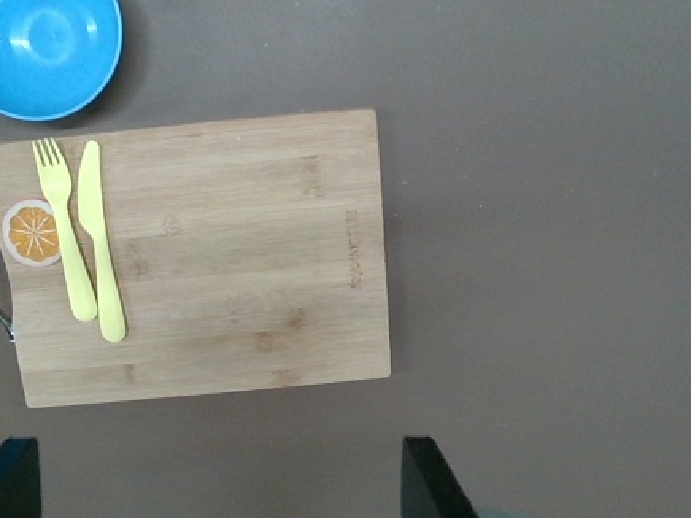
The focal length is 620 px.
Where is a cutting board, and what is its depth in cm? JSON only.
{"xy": [208, 253], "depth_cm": 52.7}
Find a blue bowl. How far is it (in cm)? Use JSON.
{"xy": [30, 24], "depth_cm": 49.0}
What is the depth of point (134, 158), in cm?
51.1
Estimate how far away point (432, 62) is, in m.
0.513
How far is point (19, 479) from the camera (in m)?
0.139
